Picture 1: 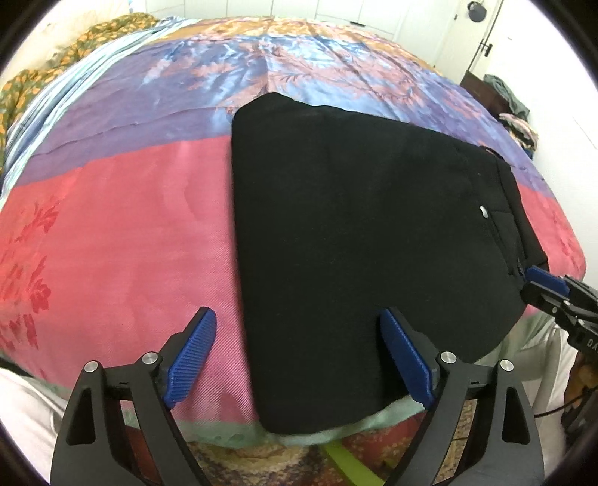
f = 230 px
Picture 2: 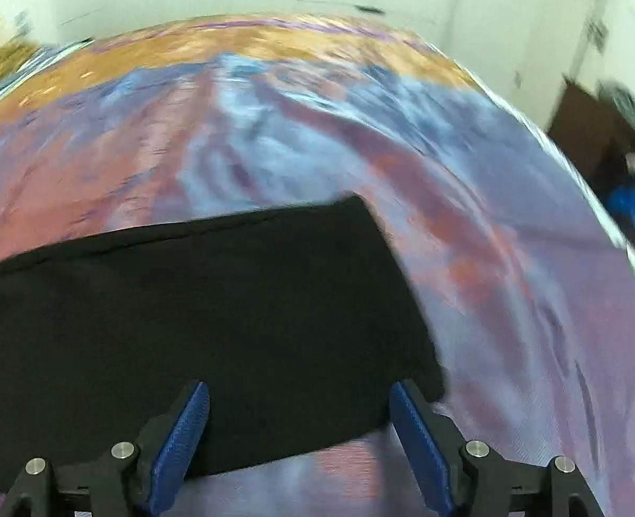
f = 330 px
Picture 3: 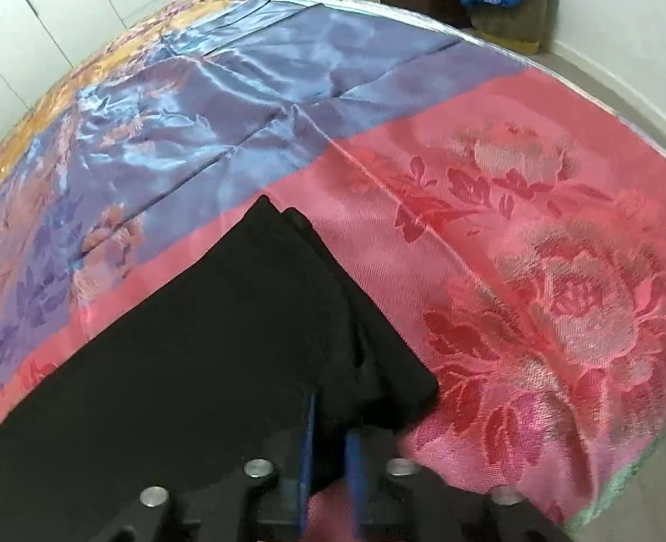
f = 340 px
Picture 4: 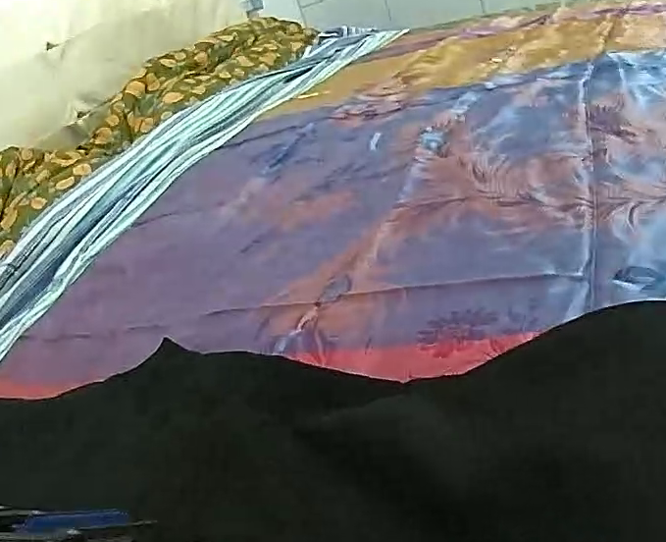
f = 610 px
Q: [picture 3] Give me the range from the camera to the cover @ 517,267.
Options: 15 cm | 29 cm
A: 15 cm
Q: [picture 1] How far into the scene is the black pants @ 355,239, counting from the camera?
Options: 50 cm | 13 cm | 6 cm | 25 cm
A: 13 cm
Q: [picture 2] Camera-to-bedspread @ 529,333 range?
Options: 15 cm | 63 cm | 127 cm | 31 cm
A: 15 cm
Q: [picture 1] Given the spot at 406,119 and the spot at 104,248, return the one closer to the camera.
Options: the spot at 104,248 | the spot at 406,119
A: the spot at 104,248
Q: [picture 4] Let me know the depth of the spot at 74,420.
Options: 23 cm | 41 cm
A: 41 cm
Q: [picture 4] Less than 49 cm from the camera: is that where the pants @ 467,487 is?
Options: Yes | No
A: Yes
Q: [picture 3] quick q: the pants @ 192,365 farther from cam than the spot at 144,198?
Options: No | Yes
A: No
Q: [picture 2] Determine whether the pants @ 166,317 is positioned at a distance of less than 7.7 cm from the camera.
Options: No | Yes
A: No
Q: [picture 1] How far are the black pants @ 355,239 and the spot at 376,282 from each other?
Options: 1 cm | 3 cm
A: 3 cm
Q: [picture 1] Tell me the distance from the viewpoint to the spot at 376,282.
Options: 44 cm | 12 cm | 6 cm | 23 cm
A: 12 cm
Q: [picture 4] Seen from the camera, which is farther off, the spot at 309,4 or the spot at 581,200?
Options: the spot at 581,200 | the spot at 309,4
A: the spot at 309,4
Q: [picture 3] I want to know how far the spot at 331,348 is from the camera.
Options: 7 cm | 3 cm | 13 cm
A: 13 cm
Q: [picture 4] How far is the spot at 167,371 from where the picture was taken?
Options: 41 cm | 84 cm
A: 41 cm
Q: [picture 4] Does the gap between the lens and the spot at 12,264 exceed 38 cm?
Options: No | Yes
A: Yes
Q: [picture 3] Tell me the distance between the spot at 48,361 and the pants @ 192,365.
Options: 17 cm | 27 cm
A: 17 cm
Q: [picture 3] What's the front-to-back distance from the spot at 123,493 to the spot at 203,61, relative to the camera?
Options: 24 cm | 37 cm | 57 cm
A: 24 cm
